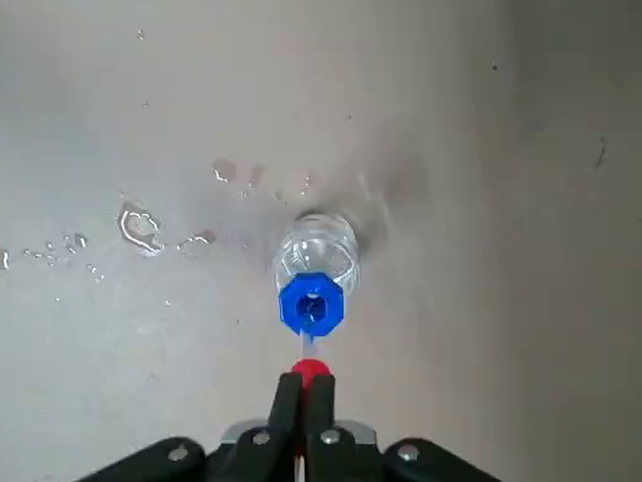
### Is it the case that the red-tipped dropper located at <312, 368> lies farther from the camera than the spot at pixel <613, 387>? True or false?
False

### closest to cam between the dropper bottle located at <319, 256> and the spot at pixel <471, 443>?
dropper bottle located at <319, 256>

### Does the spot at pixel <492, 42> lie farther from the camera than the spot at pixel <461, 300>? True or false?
False

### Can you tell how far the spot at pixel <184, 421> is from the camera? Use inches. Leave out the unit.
16.2

